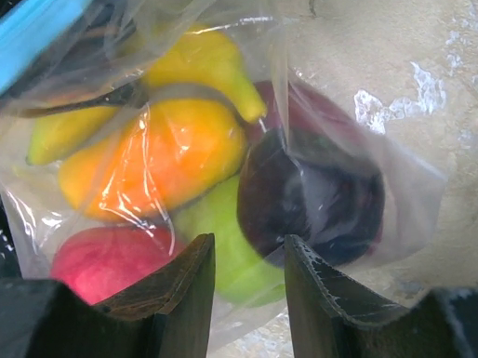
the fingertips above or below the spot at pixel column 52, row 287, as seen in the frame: above
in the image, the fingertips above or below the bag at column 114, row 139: below
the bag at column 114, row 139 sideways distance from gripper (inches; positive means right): -3
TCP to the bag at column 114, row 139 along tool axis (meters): 0.08
